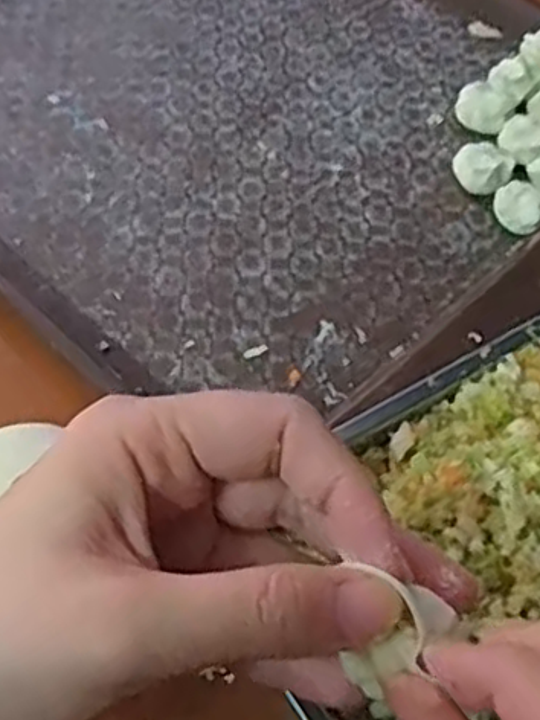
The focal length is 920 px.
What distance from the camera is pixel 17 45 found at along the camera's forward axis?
0.449 metres

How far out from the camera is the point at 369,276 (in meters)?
0.379

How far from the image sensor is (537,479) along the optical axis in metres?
0.271

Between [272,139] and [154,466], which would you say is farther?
[272,139]

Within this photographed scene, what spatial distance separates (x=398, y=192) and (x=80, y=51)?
0.173 metres

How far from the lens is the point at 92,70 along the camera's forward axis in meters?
0.442

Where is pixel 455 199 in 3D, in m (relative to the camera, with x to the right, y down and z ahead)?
(0.081, -0.070, 0.409)

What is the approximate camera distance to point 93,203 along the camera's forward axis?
394 mm

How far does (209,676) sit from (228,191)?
0.206m

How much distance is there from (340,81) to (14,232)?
175 mm

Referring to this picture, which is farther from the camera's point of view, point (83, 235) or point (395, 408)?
point (83, 235)

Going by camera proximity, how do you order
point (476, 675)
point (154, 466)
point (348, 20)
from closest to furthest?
point (476, 675) → point (154, 466) → point (348, 20)

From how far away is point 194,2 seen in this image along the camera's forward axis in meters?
0.478

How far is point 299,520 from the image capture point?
235 mm

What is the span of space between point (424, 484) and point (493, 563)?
0.097 feet

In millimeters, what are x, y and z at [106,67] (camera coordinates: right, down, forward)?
(-78, -139, 443)

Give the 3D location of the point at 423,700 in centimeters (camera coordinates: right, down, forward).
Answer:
(3.3, 7.3, 19.6)

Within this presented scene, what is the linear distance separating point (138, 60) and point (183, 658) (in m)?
0.334

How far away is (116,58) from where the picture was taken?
0.448 metres

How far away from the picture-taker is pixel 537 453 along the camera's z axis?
28.0 centimetres

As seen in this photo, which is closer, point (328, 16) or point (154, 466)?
point (154, 466)

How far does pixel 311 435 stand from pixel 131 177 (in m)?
0.219

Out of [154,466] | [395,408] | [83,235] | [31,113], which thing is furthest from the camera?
[31,113]
